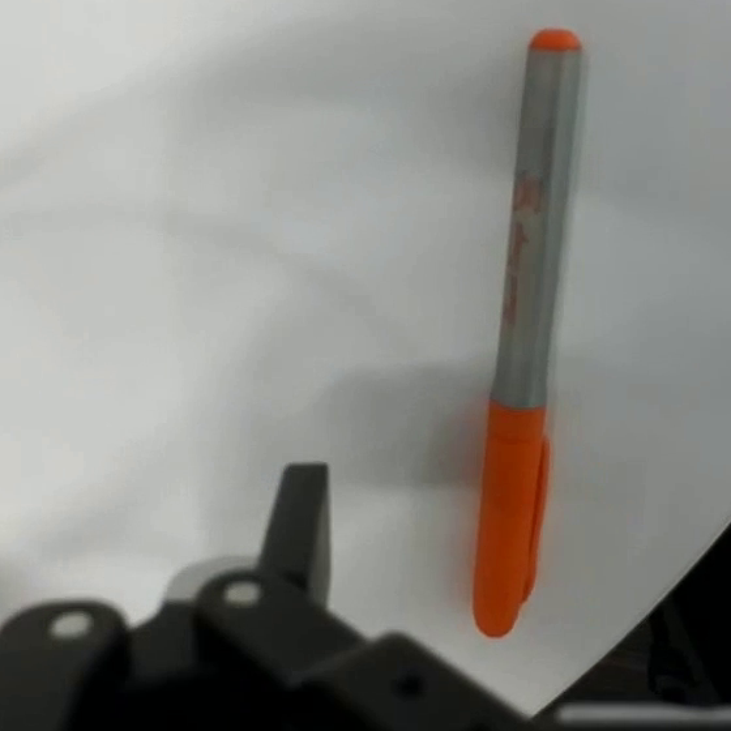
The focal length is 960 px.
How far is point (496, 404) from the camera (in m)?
0.212
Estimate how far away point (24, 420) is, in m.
0.207
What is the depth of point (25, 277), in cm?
19.3
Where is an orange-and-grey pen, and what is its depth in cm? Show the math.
Position in the image: (516, 439)
Edge pixels: (500, 634), (555, 29)
Size in the image = sqrt((555 - 500)**2 + (634 - 29)**2) = 607 px
Physical size ~ 13.8 cm
Depth = focal length * physical size / size in the image = 960 * 13.8 / 607 = 21.8 cm
